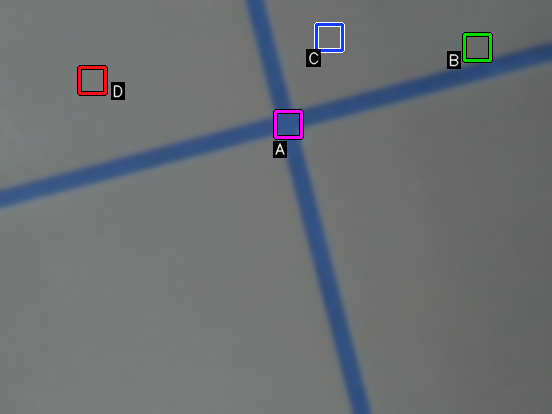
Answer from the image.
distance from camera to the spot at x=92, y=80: 40.1 centimeters
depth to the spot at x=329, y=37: 38.5 centimeters
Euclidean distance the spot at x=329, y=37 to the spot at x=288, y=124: 5.5 centimeters
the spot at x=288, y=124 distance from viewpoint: 38.6 centimeters
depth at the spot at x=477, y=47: 37.5 centimeters
